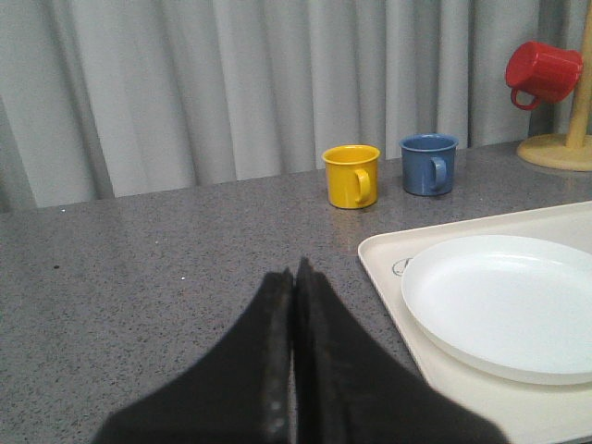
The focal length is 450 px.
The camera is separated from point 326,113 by 29.8 inches.
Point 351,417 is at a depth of 2.4 inches.
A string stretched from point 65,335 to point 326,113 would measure 19.9 inches.
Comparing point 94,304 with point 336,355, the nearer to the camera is point 336,355.
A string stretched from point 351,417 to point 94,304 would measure 18.1 inches.
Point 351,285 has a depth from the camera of 17.7 inches.
